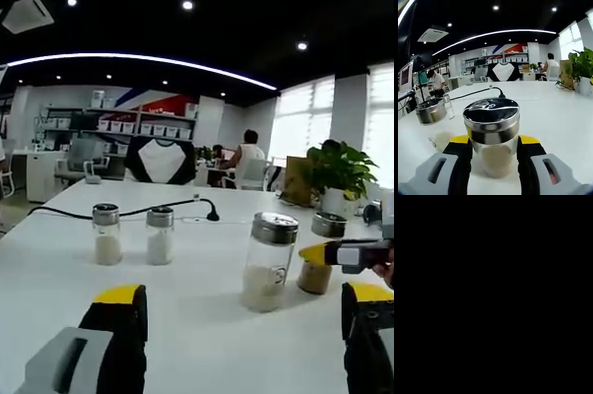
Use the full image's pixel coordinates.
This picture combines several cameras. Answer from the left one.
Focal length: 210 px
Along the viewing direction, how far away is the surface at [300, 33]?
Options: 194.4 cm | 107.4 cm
194.4 cm
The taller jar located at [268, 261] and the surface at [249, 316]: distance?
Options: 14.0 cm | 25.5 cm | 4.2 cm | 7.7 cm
7.7 cm
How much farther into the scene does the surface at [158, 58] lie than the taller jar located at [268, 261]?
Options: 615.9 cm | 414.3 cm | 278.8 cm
278.8 cm
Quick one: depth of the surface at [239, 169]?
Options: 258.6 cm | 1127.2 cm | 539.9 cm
258.6 cm
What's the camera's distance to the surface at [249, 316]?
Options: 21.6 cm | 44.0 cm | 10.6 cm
21.6 cm
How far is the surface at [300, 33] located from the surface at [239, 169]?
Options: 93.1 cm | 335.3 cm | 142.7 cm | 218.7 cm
218.7 cm
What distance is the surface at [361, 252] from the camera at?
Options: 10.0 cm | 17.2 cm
17.2 cm
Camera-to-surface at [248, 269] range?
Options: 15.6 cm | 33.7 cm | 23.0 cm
23.0 cm
